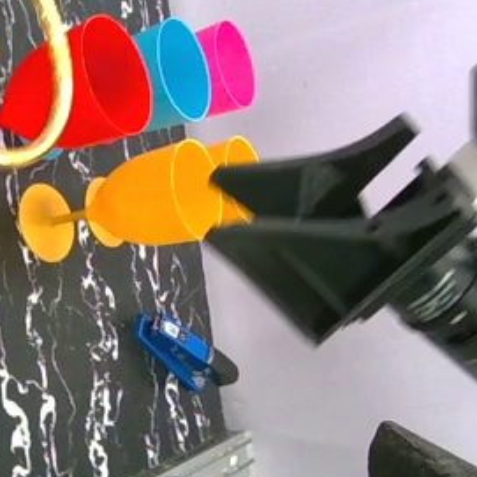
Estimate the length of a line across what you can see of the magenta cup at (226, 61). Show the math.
Real span: about 8.2 cm
Edge pixels: (222, 22), (232, 109)
Span in pixels = sqrt((232 - 222)^2 + (109 - 22)^2) = 88 px
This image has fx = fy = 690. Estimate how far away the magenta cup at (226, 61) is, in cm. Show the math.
Distance from the camera = focal length * real span / span in pixels = 690 * 8.2 / 88 = 64.3 cm
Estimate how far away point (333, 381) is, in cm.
88.7
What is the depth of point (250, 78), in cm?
68.7
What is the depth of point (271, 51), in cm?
88.4
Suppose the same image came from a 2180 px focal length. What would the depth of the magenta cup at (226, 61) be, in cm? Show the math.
Distance from the camera = focal length * real span / span in pixels = 2180 * 8.2 / 88 = 203.1 cm
